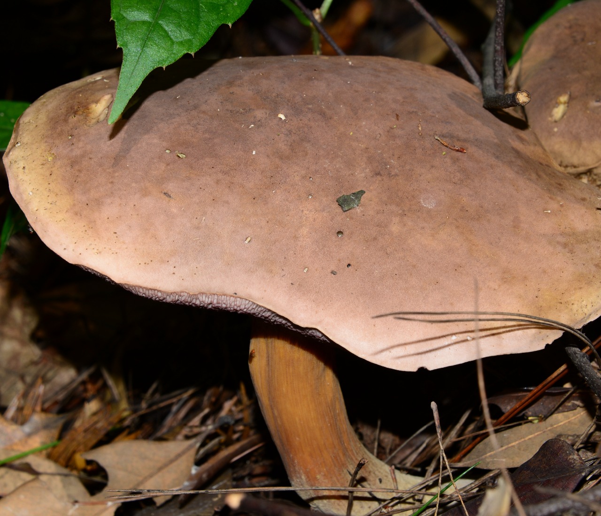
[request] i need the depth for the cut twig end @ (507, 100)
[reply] roughly 0.197m
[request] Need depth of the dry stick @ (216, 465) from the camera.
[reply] roughly 0.236m
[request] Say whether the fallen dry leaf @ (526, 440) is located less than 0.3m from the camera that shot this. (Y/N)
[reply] Y
